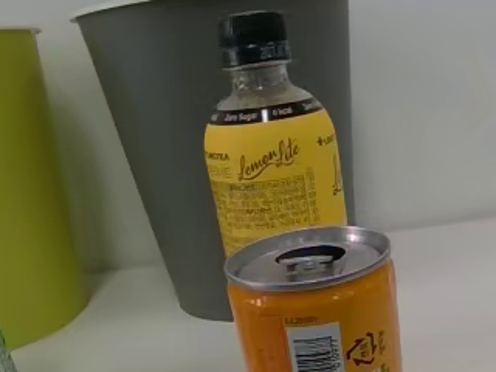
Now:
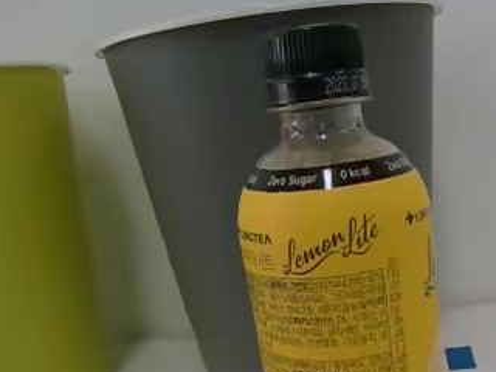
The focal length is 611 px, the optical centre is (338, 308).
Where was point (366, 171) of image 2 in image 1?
[290, 110]
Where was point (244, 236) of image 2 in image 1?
[209, 156]
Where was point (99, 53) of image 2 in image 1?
[74, 20]
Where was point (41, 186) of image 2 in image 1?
[25, 132]
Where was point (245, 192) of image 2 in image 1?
[209, 127]
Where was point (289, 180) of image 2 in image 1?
[239, 117]
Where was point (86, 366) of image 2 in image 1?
[68, 287]
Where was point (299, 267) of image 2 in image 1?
[248, 174]
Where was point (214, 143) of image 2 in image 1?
[175, 93]
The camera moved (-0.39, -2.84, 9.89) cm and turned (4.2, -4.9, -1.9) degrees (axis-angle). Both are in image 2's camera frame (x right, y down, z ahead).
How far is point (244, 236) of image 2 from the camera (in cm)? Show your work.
Match in image 1: (209, 156)
Lens distortion: small
Without the rotation = (209, 156) rotated by (-4.2, 4.9, 1.9) degrees = (269, 201)
Shift in y = 201 - 236 = -35 px
Pixels from centre = 201 - 308 = -107 px
Depth = (focal length * move down - pixels from centre * move ahead) / shift = (611 * (-2.84) - (-107) * 9.89) / (-35) = (-1735.24 - (-1058.23)) / (-35) = -677.01 / (-35) = 19.3 cm
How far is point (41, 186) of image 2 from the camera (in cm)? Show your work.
Match in image 1: (25, 132)
Lens distortion: small
Without the rotation = (25, 132) rotated by (-4.2, 4.9, 1.9) degrees = (98, 176)
Shift in x = 98 - 41 = 57 px
Pixels from centre = 98 - 338 = -240 px
Depth = (focal length * move right - pixels from centre * move ahead) / shift = (611 * (-0.39) - (-240) * 9.89) / 57 = (-238.29 - (-2373.6)) / 57 = 2135.31 / 57 = 37.5 cm
